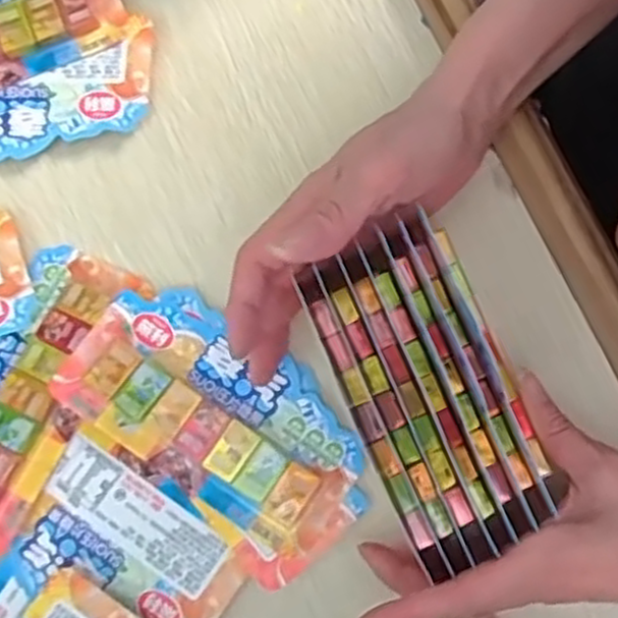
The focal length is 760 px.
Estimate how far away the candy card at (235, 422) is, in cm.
36.0
